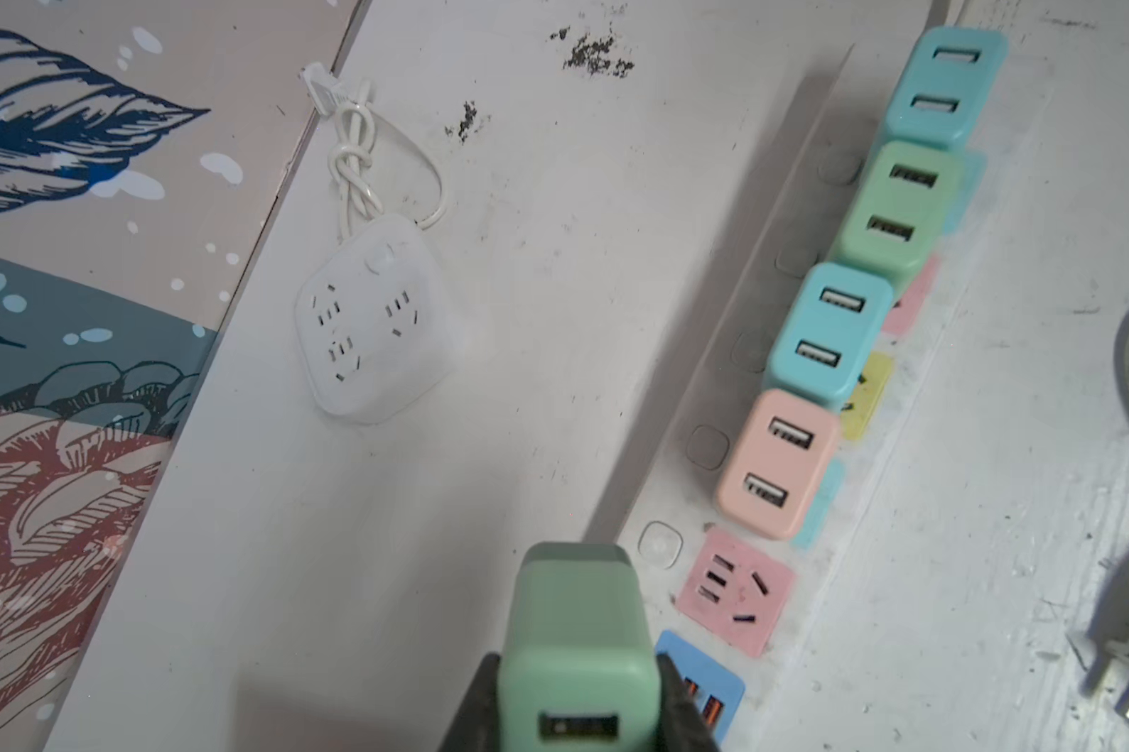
Q1. In a top-to-bottom list of what's in the photo, would the green plug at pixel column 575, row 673 be placed after the white square socket block at pixel column 376, row 318?
A: no
B: yes
A1. B

Q2. Someone says the green plug is nearer to the camera than the white square socket block at pixel column 376, row 318. Are they right?
A: no
B: yes
A2. B

Q3. With pixel x growing to the right, is the x of the white square socket block at pixel column 376, row 318 minus the x of the green plug negative or positive?
A: positive
B: negative
A3. B

Q4. When shrinking the frame from the left edge only, which survives the crop longest, the green plug or the white square socket block at pixel column 376, row 318?
A: the white square socket block
B: the green plug
A4. B

Q5. A robot ignoring depth compares the image sizes of the white square socket block at pixel column 376, row 318 and the green plug. Would it underestimate or overestimate the true size of the white square socket block at pixel column 376, row 318 relative to the green plug?
A: overestimate
B: underestimate
A5. B

